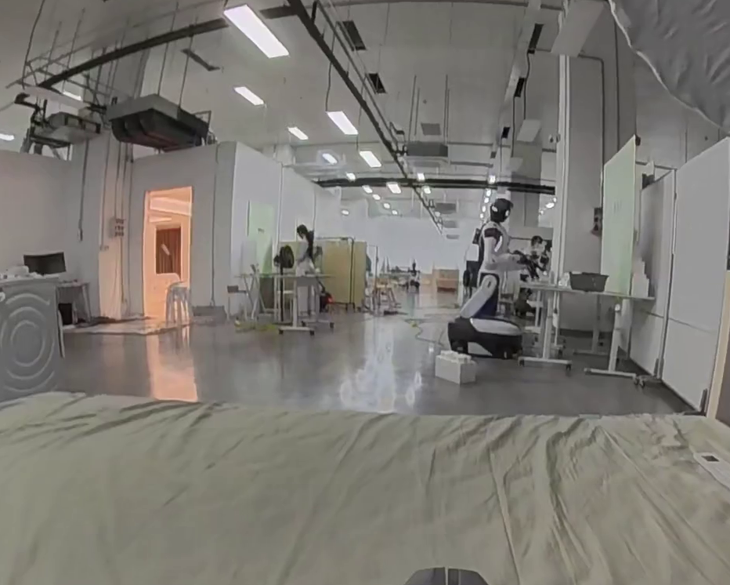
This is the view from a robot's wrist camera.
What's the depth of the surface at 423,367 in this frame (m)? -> Its depth is about 3.74 metres.
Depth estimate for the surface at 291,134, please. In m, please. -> Maybe 8.08 metres.
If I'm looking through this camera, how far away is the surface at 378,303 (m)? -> I'd estimate 7.16 metres.
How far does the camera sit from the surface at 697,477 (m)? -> I'd say 0.56 metres.
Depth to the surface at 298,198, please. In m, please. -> About 7.91 metres from the camera.
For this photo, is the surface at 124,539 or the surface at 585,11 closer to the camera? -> The surface at 124,539 is nearer the lens.
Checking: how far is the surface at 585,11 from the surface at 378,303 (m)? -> Looks like 5.07 metres.
